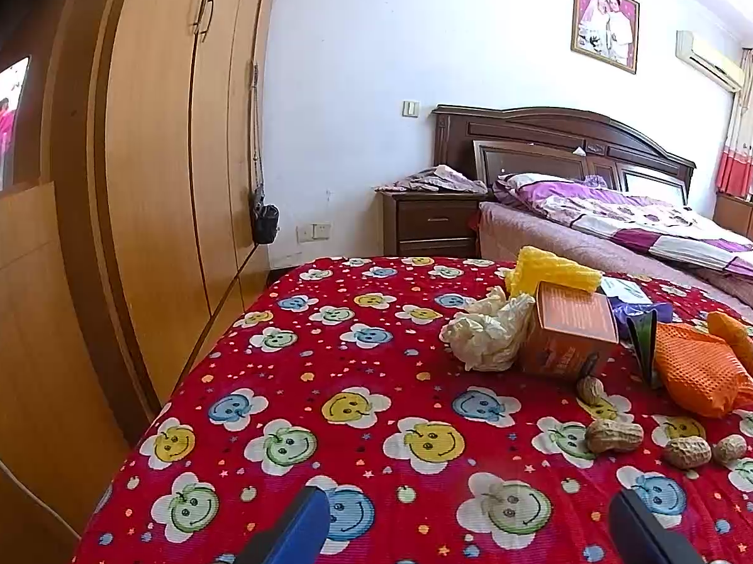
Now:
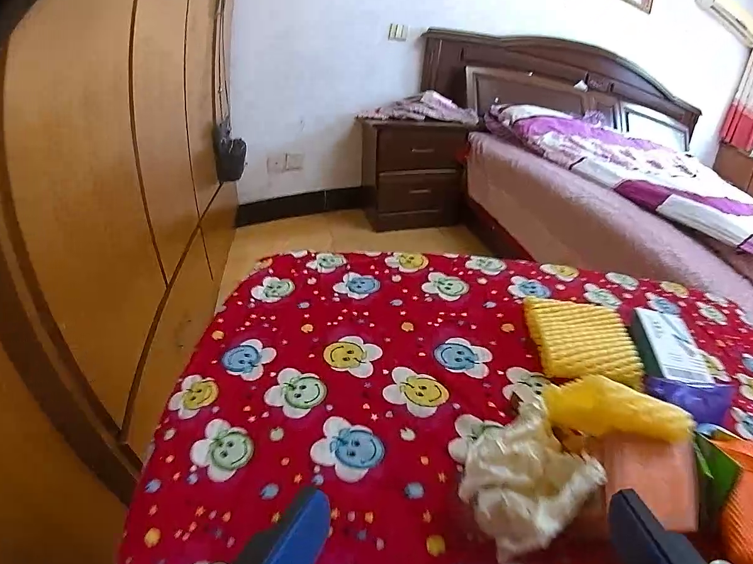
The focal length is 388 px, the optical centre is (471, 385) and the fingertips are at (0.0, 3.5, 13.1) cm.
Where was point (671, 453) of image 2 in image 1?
[591, 299]
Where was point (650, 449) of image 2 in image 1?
[572, 294]
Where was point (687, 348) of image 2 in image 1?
[634, 292]
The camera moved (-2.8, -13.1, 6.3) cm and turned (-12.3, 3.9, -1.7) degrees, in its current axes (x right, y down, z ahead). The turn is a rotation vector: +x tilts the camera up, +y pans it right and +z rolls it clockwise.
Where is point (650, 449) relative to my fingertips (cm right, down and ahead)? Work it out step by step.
Match in image 1: (572, 294)
Lens distortion: noticeable, but triangulation still works here
Without the rotation = (572, 294) rotated by (12.3, -3.9, 1.7) degrees = (555, 205)
Shift in y = 205 − 449 = -244 px
Pixels from centre = 205 − 385 = -180 px
Depth = (focal length × move down − pixels from centre × move ahead) / shift = (388 × (-13.1) − (-180) × 6.3) / (-244) = (-5082.8 − (-1134)) / (-244) = -3948.8 / (-244) = 16.2 cm
Right of the camera ≈ 8.2 cm
Down from the camera ≈ 2.9 cm
Offset = (right, down, depth) − fingertips = (8.2, 2.9, 16.2) − (0.0, 3.5, 13.1) = (8.2, -0.6, 3.1) cm
Between the fingers? no
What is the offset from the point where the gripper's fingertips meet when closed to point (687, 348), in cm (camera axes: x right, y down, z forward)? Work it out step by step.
Match in image 1: (634, 292)
Lens distortion: noticeable, but triangulation still works here
Without the rotation = (634, 292) rotated by (12.3, -3.9, 1.7) degrees = (619, 207)
Shift in y = 207 − 348 = -141 px
Pixels from centre = 207 − 385 = -178 px
Depth = (focal length × move down − pixels from centre × move ahead) / shift = (388 × (-13.1) − (-178) × 6.3) / (-141) = (-5082.8 − (-1121.4)) / (-141) = -3961.4 / (-141) = 28.1 cm
Right of the camera ≈ 17.7 cm
Down from the camera ≈ -3.1 cm
Offset = (right, down, depth) − fingertips = (17.7, -3.1, 28.1) − (0.0, 3.5, 13.1) = (17.7, -6.6, 15.0) cm
Between the fingers? no
